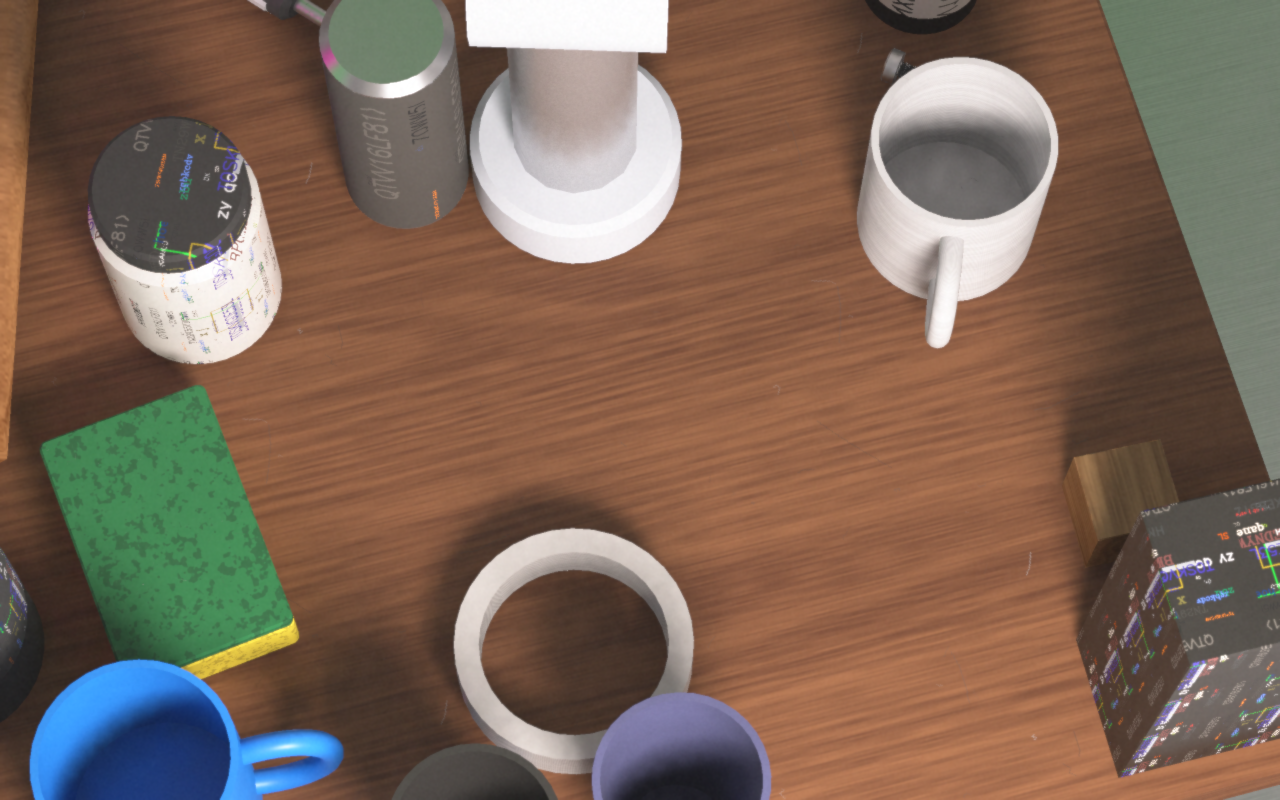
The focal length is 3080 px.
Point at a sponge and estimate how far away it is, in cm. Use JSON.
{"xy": [169, 537], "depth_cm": 123.7}
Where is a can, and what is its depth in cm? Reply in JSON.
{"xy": [396, 107], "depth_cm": 120.5}
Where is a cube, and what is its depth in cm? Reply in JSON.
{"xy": [1115, 495], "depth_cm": 124.1}
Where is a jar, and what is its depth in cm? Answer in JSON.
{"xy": [184, 239], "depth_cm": 119.8}
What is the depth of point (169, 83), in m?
1.343
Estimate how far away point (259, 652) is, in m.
1.245
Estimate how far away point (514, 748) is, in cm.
122.1
